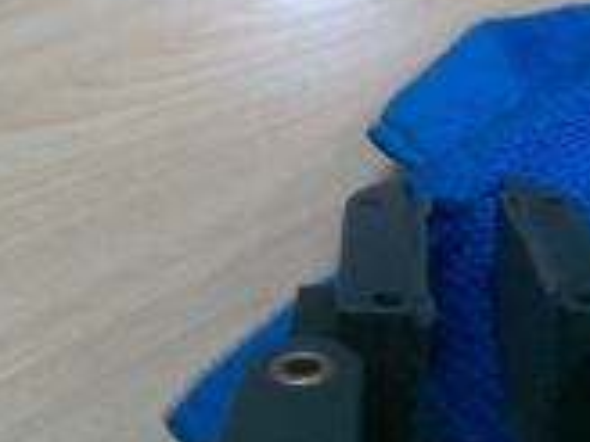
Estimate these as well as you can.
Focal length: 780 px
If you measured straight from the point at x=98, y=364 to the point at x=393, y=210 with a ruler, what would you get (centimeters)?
9.2 centimeters.

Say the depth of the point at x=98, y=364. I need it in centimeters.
16.9 centimeters.

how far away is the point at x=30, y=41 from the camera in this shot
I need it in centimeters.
23.1 centimeters.

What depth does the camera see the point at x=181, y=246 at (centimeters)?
18.6 centimeters.

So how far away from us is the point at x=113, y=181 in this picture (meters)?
0.198 meters.

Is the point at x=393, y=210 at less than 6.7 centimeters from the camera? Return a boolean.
False

